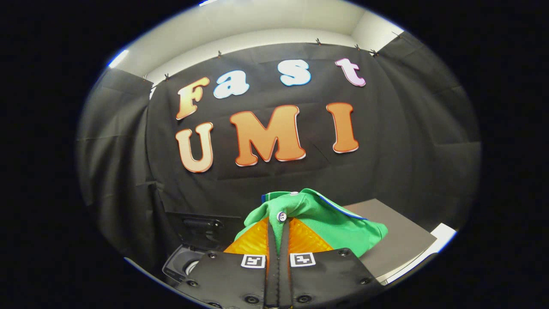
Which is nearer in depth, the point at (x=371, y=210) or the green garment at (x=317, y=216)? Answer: green garment at (x=317, y=216)
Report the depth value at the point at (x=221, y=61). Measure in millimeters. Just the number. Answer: 730
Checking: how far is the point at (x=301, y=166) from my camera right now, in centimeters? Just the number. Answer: 72.9
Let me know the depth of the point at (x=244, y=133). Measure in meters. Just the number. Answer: 0.728
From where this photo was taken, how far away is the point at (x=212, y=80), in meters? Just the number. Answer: 0.738
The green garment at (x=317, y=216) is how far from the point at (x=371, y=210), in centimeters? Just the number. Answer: 30.6
